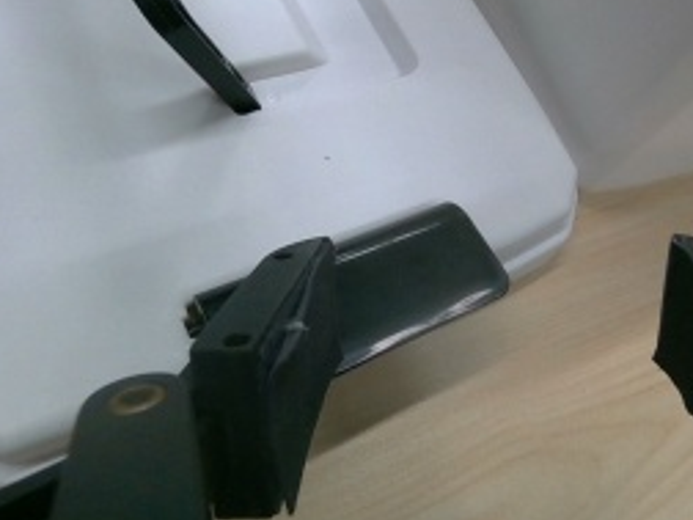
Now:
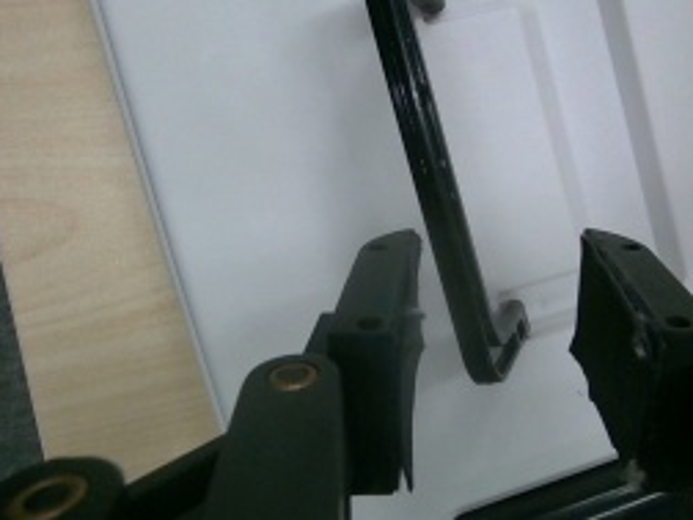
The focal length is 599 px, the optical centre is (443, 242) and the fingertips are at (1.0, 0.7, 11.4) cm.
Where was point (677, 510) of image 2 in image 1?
[462, 234]
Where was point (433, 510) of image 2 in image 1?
[162, 291]
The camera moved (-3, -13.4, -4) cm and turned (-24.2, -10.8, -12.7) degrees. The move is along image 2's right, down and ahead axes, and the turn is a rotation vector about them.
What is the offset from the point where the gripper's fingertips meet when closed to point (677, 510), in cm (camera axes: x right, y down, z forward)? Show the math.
In image 1: (462, 234)
Lens distortion: small
With the camera's turn undone = (462, 234) rotated by (24.2, 10.8, 12.7) degrees = (618, -20)
Disparity in y = -20 - 510 = -530 px
Pixels from centre = -20 - 242 = -262 px
Depth = (focal length * move down - pixels from centre * move ahead) / disparity = (599 * (-13.4) - (-262) * (-4)) / (-530) = (-8026.6 - 1048) / (-530) = -9074.6 / (-530) = 17.1 cm
Right of the camera = (x - centre x) * depth / focal length = (677 - 443) * 17.1 / 599 = 6.7 cm
Down from the camera = (y - centre y) * depth / focal length = (510 - 242) * 17.1 / 599 = 7.7 cm
Offset = (right, down, depth) - fingertips = (6.7, 7.7, 17.1) - (1.0, 0.7, 11.4) = (5.7, 7.0, 5.7) cm
Would the fingertips close on that exact spot? no
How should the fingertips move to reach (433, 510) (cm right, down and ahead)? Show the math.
In image 1: (162, 291)
Lens distortion: small
With the camera's turn undone = (162, 291) rotated by (24.2, 10.8, 12.7) degrees = (300, -17)
Disparity in y = -17 - 510 = -527 px
Pixels from centre = -17 - 242 = -259 px
Depth = (focal length * move down - pixels from centre * move ahead) / disparity = (599 * (-13.4) - (-259) * (-4)) / (-527) = (-8026.6 - 1036) / (-527) = -9062.6 / (-527) = 17.2 cm
Right of the camera = (x - centre x) * depth / focal length = (433 - 443) * 17.2 / 599 = -0.3 cm
Down from the camera = (y - centre y) * depth / focal length = (510 - 242) * 17.2 / 599 = 7.7 cm
Offset = (right, down, depth) - fingertips = (-0.3, 7.7, 17.2) - (1.0, 0.7, 11.4) = (-1.3, 7.0, 5.8) cm
Would the fingertips close on that exact spot? no
